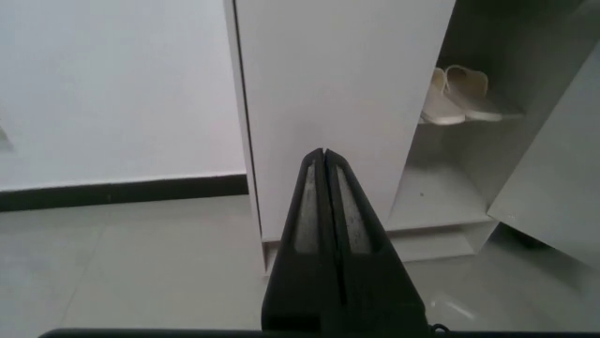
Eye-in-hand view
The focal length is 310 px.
[request] Estimate depth: the spot at pixel (463, 40). Give it in centimetres. Answer in a sentence.
[reply] From the lens, the spot at pixel (463, 40) is about 55.8 centimetres away.
[request] How much farther into the scene does the spot at pixel (213, 160) lie than the spot at pixel (544, 195)? Give it in centimetres. Answer in a sentence.
[reply] Measured from the camera, the spot at pixel (213, 160) sits behind the spot at pixel (544, 195) by 21.0 centimetres.
[request] Of the two, the spot at pixel (488, 256) and the spot at pixel (522, 77), which one is farther back? Answer in a sentence.
[reply] Of the spot at pixel (488, 256) and the spot at pixel (522, 77), the camera is farther from the spot at pixel (488, 256).
[request] Please give distance of the spot at pixel (544, 195) from the spot at pixel (522, 77). Give it in centimetres. Answer in a sentence.
[reply] Measured point to point, the spot at pixel (544, 195) and the spot at pixel (522, 77) are 18.5 centimetres apart.
[request] whether the spot at pixel (590, 59) is farther from the viewer than the spot at pixel (133, 213)
[reply] no
